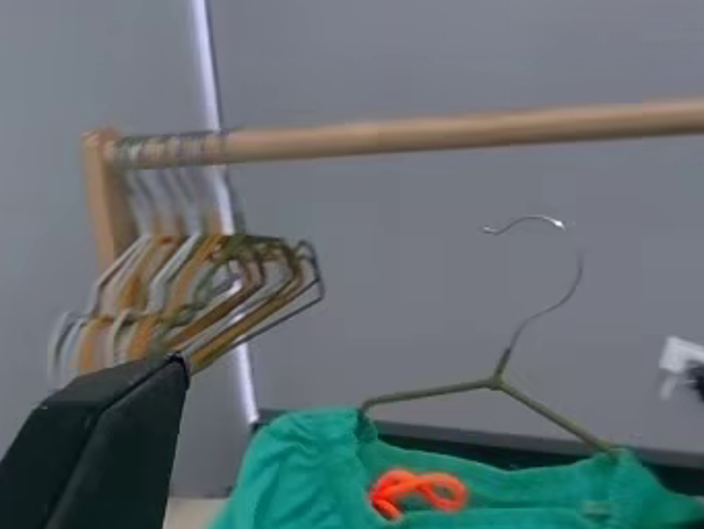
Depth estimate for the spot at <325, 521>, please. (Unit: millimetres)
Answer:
422 mm
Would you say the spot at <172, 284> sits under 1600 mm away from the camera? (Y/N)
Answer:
Y
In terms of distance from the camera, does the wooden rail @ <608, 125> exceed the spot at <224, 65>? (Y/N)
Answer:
N
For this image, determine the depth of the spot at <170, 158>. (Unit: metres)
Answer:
0.675 m
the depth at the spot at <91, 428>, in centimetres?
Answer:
7.6 cm
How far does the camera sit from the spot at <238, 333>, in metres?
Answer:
0.713 m
